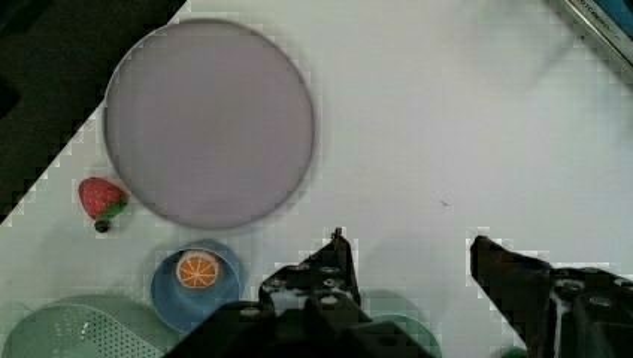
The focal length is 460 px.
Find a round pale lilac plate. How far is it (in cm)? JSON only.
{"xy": [209, 124], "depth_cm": 49.2}
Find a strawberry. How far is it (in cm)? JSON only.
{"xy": [100, 197], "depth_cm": 47.7}
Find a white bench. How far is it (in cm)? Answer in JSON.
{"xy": [463, 134], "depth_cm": 50.6}
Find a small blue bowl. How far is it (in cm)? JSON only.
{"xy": [182, 306], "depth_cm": 48.4}
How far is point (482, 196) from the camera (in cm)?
50.1
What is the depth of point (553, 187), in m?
0.502
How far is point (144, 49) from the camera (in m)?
0.470
